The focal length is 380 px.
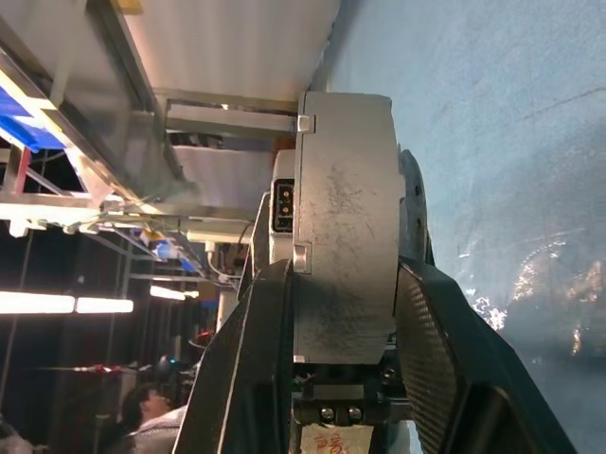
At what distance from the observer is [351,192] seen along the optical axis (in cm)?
8.9

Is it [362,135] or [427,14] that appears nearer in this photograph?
[362,135]

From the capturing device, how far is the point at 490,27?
0.780 ft

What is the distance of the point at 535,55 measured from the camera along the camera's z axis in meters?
0.20

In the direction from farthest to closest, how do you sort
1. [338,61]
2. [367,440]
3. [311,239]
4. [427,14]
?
[338,61] > [427,14] > [367,440] > [311,239]

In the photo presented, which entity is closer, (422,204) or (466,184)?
(422,204)

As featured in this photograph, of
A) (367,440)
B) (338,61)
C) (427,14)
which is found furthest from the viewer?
(338,61)

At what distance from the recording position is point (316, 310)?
0.297ft

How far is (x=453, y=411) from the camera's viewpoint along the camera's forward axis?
6.3 cm

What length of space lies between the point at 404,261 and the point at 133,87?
874mm

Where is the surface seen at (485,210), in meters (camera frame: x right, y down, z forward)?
(0.118, -0.011, 0.234)

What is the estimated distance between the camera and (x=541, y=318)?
18.8cm

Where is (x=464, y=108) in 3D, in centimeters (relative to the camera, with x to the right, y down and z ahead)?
(11.8, -8.5, 26.2)

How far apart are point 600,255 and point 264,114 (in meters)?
0.87

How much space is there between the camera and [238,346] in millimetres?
67

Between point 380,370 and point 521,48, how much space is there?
0.20 metres

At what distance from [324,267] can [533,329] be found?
6.36 inches

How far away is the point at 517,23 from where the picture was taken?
8.41 inches

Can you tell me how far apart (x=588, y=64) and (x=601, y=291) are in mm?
102

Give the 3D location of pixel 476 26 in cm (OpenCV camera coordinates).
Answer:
(12.3, -13.9, 25.4)

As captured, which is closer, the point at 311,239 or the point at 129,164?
the point at 311,239

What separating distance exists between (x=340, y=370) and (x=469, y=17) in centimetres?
26.8

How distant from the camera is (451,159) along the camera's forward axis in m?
0.27
